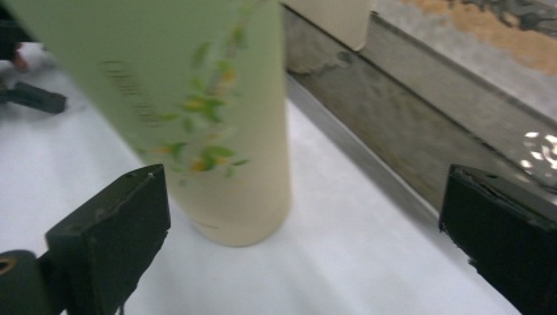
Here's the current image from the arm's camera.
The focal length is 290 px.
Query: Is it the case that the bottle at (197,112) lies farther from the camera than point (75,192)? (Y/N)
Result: N
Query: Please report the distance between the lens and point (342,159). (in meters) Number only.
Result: 0.238
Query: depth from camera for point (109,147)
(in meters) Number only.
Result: 0.264
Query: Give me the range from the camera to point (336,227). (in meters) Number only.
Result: 0.206
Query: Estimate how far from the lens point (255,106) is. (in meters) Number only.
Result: 0.102
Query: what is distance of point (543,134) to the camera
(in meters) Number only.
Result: 0.237
